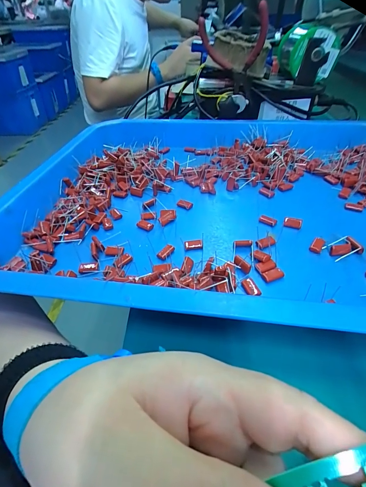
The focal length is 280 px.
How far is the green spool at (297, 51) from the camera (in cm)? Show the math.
Edge pixels: (277, 52), (339, 52)
Physical size ≈ 9.8 cm
Apparent size = 339 − 277 = 62 px
Distance = focal length × physical size / apparent size = 280 × 9.8 / 62 = 44.3 cm
